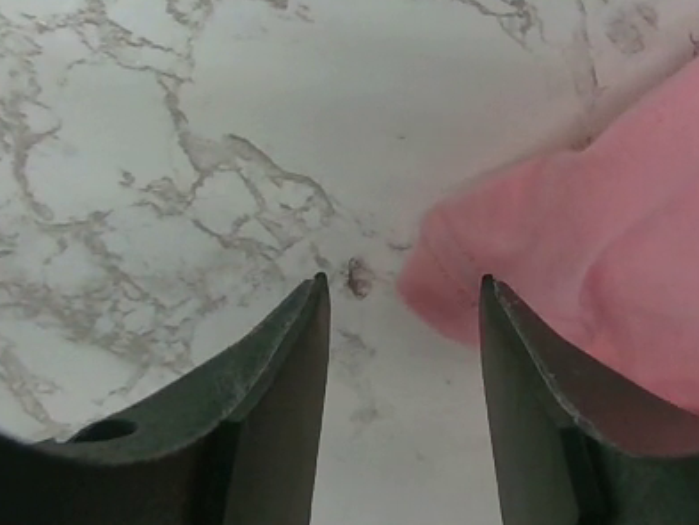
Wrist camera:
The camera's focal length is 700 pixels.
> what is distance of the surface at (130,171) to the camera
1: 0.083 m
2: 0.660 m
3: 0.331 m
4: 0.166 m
4
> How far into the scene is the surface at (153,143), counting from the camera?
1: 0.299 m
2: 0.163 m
2
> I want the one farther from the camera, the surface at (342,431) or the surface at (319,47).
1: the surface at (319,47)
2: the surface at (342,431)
2
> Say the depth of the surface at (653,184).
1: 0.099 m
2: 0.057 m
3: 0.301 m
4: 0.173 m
4
